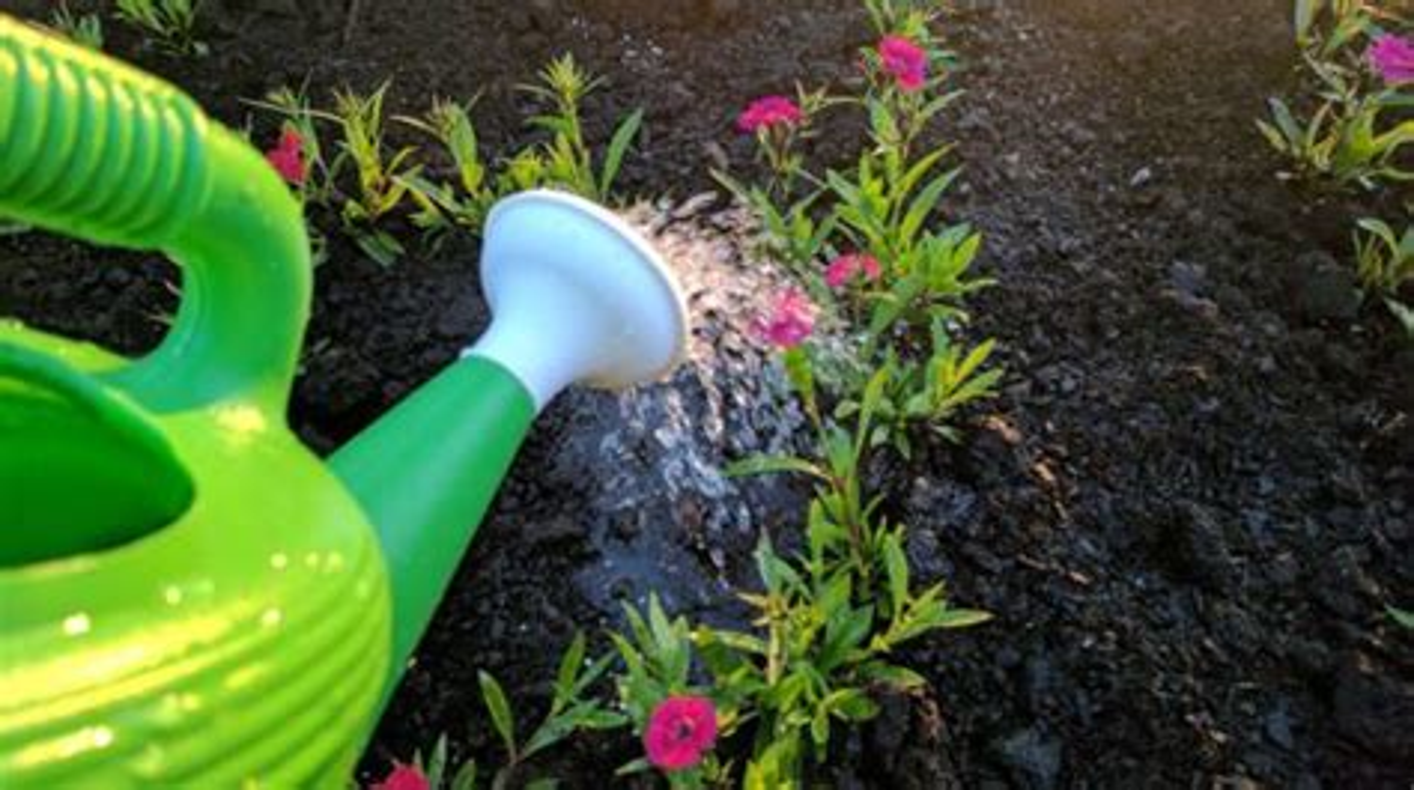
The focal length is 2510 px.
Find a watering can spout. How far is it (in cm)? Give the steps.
Position in the image: (505, 383)
Endpoints: (392, 687), (618, 222)
Apparent span = √((618 − 392)² + (687 − 222)²) = 517 px
Actual span ≈ 19.4 cm
Depth = focal length × actual span ÷ apparent span = 2510 × 19.4 ÷ 517 = 94.2 cm
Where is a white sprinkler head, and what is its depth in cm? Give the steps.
Position in the image: (577, 296)
Endpoints: (487, 222), (666, 374)
Apparent span = √((666 − 487)² + (374 − 222)²) = 235 px
Actual span ≈ 8.9 cm
Depth = focal length × actual span ÷ apparent span = 2510 × 8.9 ÷ 235 = 95.1 cm
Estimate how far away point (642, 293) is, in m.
0.945
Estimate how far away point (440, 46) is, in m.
1.349
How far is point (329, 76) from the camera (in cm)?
132.5
